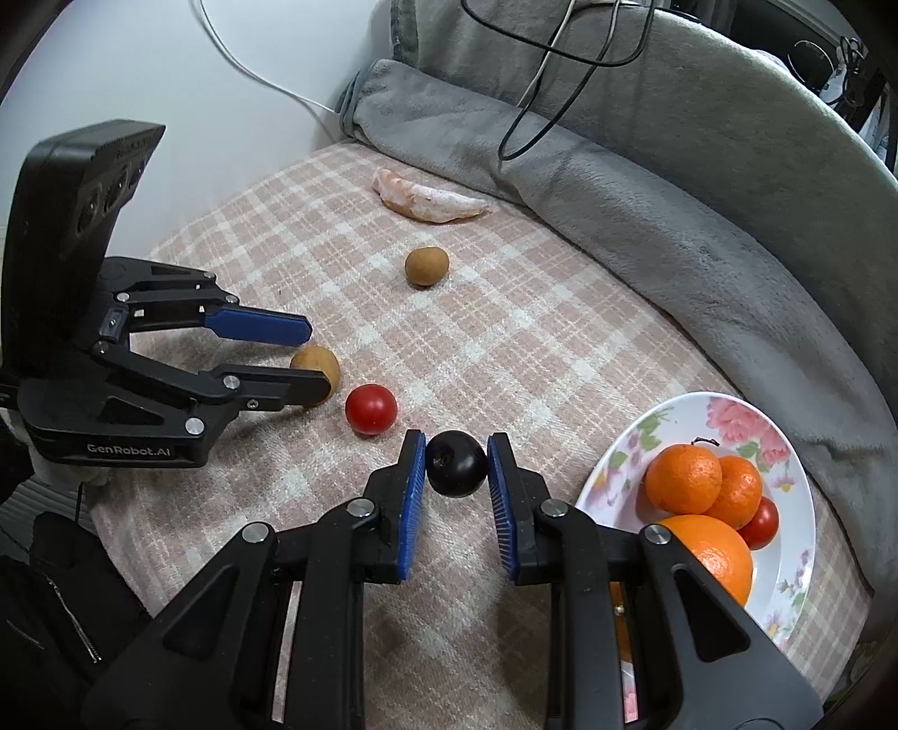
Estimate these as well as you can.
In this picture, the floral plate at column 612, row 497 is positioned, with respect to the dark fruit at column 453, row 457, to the right.
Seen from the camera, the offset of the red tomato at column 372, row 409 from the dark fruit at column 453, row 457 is 3.7 cm left, 1.0 cm up and 3.9 cm forward.
